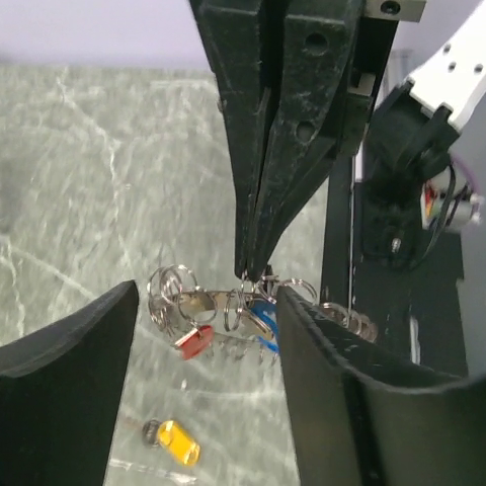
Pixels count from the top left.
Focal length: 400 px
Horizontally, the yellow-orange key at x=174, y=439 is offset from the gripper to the left.
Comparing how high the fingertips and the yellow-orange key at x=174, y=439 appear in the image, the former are higher.
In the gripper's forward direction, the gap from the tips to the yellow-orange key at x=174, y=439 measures 1.8 cm.
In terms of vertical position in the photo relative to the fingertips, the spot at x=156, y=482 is further down.
